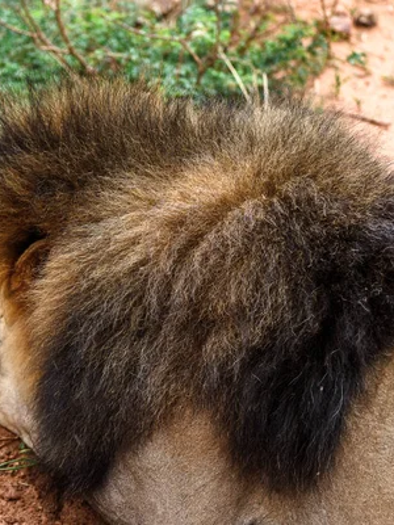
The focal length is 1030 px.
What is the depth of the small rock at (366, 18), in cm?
702.7
